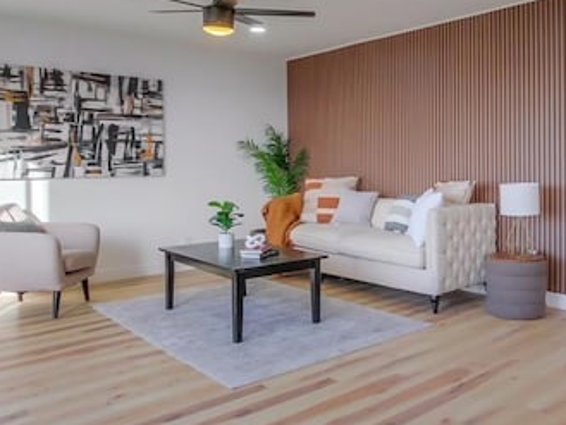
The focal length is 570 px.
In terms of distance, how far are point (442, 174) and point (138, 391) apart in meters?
3.39

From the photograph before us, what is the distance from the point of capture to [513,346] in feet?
11.6

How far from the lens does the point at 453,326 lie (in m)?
4.01

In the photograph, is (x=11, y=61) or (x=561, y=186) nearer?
(x=561, y=186)

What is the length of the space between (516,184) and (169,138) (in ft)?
12.4

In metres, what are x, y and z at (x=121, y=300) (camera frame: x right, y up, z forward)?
(-1.35, -0.73, 5.14)

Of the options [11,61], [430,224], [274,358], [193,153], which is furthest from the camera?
[193,153]

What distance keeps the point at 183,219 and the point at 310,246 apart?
64.3 inches

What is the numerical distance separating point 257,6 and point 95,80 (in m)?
1.94

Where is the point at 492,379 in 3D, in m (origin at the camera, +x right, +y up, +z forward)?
(1.14, -0.90, 3.02)

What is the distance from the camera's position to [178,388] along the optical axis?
3137 millimetres

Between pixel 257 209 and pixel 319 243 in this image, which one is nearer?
pixel 319 243

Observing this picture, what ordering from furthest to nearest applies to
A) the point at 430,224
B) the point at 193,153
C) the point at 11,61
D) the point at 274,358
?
the point at 193,153 > the point at 11,61 > the point at 430,224 > the point at 274,358

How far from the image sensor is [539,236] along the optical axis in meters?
4.51

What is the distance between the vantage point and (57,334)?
4.18m

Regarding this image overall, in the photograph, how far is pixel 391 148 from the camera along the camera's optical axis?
584cm

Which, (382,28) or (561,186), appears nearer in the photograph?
(561,186)

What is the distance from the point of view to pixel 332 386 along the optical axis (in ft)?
9.97

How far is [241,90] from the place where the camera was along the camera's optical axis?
22.6ft

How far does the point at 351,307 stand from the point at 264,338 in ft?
3.32

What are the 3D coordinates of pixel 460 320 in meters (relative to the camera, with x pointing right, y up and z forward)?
(1.32, -0.80, 4.13)

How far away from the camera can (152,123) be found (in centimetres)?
619

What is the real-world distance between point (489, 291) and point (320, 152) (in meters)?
3.13
